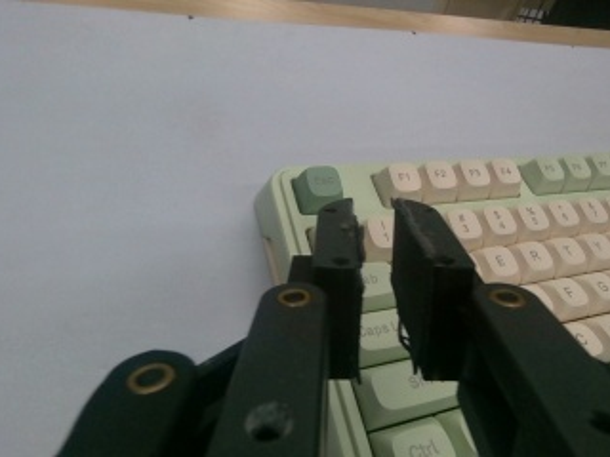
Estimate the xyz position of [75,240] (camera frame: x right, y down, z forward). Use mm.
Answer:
(-95, 5, 179)

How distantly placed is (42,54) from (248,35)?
0.452ft

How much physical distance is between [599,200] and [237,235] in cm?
17.9

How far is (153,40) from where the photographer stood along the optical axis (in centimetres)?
29.2

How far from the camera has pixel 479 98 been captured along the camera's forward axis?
318 millimetres

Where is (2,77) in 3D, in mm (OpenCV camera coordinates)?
(-168, -84, 240)

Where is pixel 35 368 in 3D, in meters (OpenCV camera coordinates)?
(-0.090, 0.047, 0.144)

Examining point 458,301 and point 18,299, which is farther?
point 18,299

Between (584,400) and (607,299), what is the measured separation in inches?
5.62

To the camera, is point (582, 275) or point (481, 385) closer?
point (481, 385)

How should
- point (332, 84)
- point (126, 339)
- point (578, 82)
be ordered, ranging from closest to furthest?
point (126, 339)
point (332, 84)
point (578, 82)

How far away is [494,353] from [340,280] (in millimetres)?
27

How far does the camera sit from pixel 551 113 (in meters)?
0.323

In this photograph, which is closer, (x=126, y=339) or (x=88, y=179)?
(x=126, y=339)

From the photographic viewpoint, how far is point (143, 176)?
0.209 m

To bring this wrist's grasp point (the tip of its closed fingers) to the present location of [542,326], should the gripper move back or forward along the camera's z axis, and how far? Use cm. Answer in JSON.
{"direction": "back", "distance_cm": 4.6}

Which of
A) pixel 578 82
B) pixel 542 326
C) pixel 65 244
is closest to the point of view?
pixel 542 326

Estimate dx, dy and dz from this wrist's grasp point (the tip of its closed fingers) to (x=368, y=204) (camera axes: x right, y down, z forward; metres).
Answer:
(0.011, -0.012, 0.068)

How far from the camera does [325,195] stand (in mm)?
166

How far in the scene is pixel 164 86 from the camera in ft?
0.852

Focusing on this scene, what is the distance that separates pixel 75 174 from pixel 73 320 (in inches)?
3.11

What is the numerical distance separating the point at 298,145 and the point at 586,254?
15.8 centimetres

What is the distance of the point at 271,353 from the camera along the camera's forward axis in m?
0.055

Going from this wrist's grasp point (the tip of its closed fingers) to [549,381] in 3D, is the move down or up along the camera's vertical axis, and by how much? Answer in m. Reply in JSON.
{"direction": "down", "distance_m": 0.018}

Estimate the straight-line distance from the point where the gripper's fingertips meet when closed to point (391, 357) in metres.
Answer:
0.047

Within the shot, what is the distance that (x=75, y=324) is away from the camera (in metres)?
0.156

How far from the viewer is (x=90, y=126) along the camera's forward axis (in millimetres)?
226
